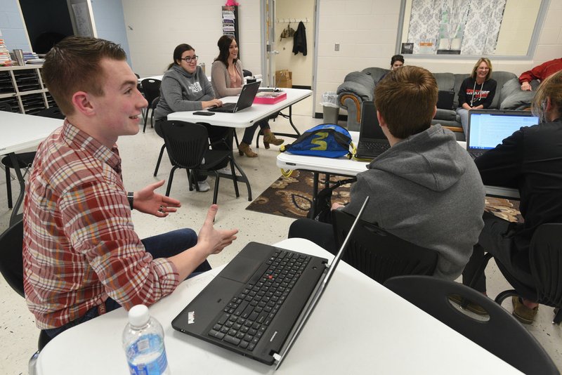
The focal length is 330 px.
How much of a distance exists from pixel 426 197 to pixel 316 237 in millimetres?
597

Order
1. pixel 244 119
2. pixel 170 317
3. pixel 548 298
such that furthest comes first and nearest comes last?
pixel 244 119
pixel 548 298
pixel 170 317

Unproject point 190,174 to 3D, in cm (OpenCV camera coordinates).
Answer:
(-88, -13, 323)

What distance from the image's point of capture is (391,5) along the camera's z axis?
5039 millimetres

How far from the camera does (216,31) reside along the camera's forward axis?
6332mm

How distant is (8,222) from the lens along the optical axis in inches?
101

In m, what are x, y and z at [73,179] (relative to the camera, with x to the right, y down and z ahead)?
(-0.45, -0.02, 0.73)

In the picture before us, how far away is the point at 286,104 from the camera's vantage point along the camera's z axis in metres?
3.25

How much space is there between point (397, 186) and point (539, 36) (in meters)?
5.11

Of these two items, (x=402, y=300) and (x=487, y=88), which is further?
(x=487, y=88)

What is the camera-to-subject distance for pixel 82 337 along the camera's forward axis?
2.33 feet

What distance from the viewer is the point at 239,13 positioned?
19.8ft

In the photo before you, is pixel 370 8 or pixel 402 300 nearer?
pixel 402 300

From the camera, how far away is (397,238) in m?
1.06

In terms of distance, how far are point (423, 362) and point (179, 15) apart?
7228 mm

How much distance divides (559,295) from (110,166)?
162 centimetres

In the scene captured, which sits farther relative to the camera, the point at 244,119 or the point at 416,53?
the point at 416,53

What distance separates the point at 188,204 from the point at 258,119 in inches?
37.8

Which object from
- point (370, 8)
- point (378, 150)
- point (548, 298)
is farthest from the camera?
point (370, 8)

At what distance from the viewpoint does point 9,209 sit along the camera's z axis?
9.14 feet

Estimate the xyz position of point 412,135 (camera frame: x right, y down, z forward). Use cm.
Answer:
(44, -17, 111)

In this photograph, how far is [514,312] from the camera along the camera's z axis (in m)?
1.75

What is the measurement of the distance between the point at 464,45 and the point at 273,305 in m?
5.50
